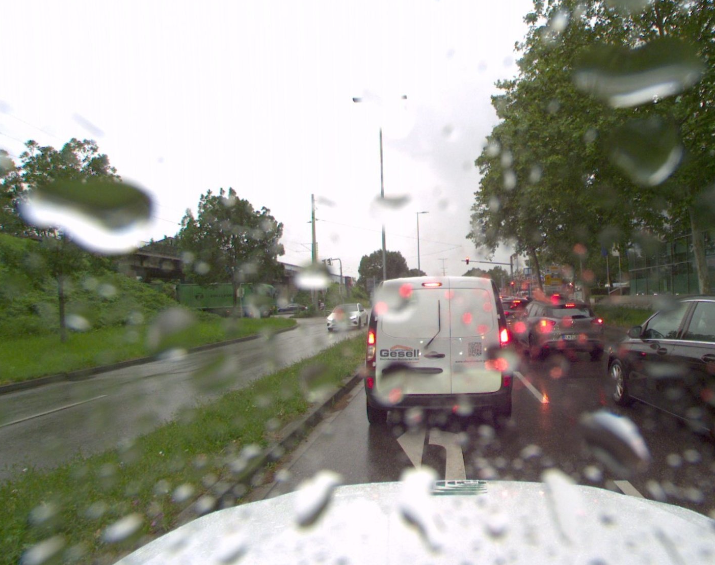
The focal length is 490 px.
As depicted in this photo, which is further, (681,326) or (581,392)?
(581,392)

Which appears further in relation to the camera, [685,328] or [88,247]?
[88,247]

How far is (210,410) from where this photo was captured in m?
5.87

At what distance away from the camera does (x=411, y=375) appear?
552cm

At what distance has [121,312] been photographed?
28821mm

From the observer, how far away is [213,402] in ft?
20.4

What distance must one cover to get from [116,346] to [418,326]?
55.6 feet

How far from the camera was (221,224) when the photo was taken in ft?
109

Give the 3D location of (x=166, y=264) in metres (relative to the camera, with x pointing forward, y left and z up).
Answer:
(54.05, 18.54, 1.77)

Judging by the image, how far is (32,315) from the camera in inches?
967

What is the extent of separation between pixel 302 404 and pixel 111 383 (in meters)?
11.8

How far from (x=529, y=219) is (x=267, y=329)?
1909 centimetres

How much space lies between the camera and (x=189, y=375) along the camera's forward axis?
12.5 metres

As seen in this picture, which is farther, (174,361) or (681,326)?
(174,361)

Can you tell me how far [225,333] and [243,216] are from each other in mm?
11083

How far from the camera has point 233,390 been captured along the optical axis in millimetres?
8550

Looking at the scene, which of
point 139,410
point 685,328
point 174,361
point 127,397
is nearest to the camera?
point 685,328

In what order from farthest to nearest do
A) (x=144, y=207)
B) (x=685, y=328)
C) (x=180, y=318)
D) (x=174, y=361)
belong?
(x=180, y=318) → (x=144, y=207) → (x=174, y=361) → (x=685, y=328)

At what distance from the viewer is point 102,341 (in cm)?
2155

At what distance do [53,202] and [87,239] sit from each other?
383 cm

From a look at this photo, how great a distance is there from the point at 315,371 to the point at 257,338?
1793 centimetres

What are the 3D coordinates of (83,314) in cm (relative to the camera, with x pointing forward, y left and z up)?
(2695, 1307, -161)

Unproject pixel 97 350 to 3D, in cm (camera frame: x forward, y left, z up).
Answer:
(1863, 862, -234)
